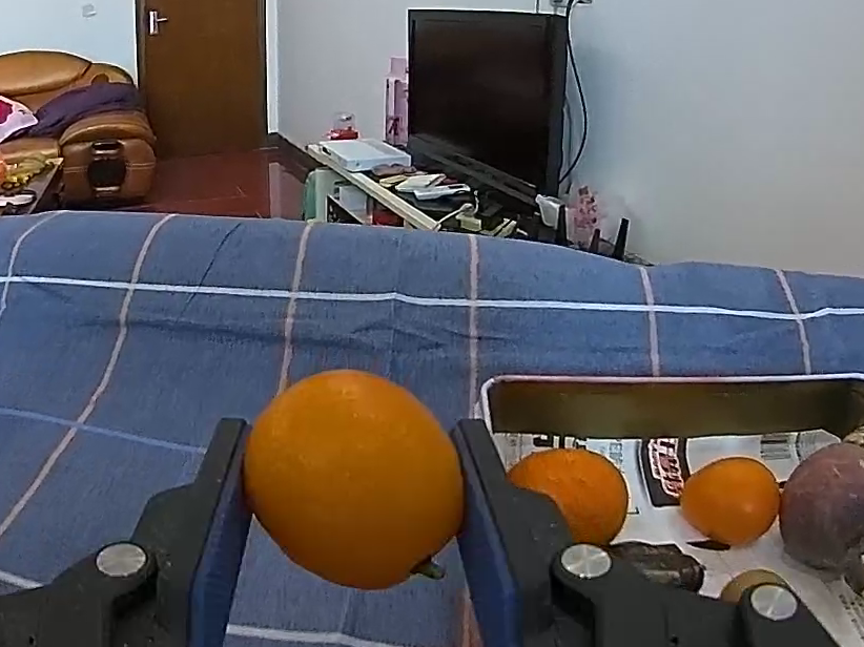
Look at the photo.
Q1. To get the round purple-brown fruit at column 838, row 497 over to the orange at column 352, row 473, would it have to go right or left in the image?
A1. Left

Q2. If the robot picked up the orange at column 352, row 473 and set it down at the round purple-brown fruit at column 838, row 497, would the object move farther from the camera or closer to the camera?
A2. Farther

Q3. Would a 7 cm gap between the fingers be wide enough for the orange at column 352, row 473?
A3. Yes

